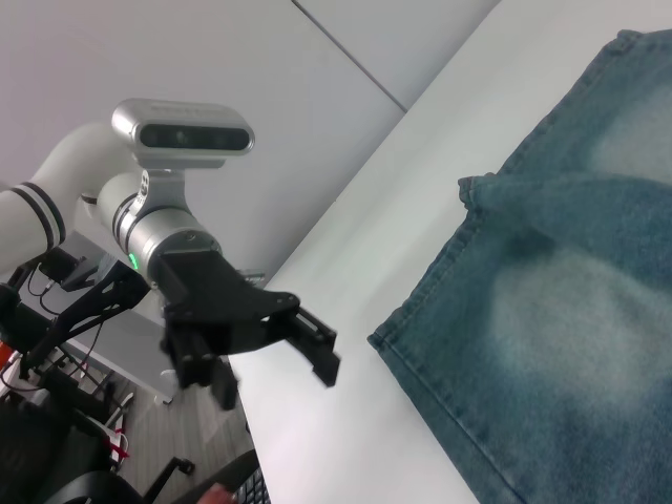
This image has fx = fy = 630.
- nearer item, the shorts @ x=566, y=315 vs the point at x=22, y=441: The shorts @ x=566, y=315
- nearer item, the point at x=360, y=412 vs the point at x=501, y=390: The point at x=501, y=390
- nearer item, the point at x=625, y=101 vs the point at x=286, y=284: The point at x=625, y=101
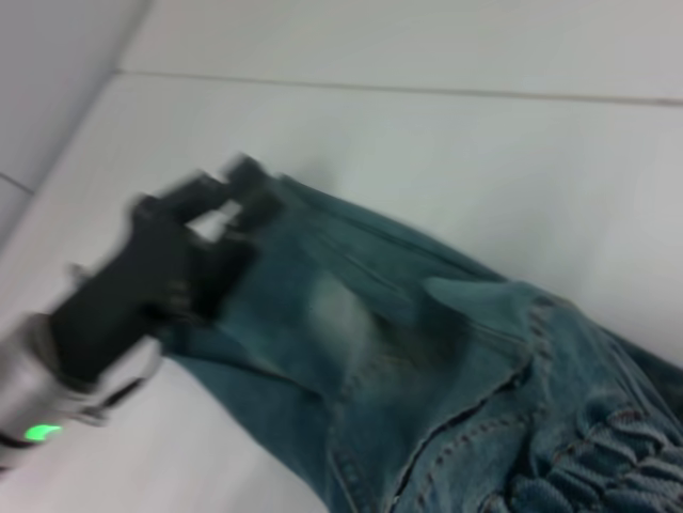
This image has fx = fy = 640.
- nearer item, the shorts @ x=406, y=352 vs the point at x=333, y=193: The shorts @ x=406, y=352
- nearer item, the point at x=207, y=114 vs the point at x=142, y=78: The point at x=207, y=114
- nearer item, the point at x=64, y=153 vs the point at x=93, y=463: The point at x=93, y=463
